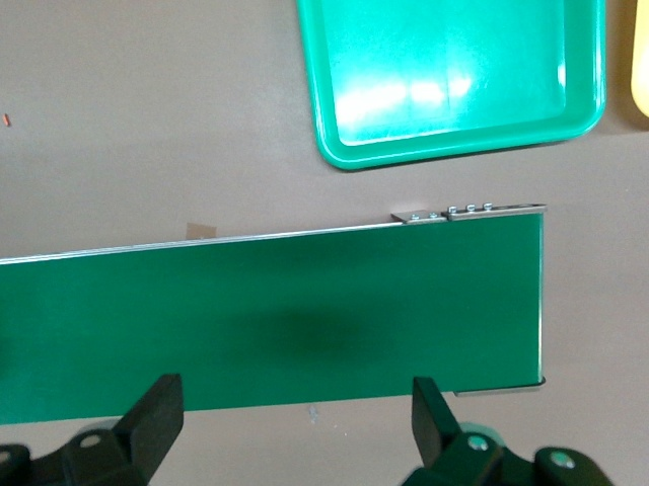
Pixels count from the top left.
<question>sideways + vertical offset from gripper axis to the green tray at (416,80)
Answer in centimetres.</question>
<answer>9.4 cm to the right, 18.6 cm up.</answer>
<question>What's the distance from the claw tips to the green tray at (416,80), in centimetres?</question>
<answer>Roughly 30.0 cm.</answer>
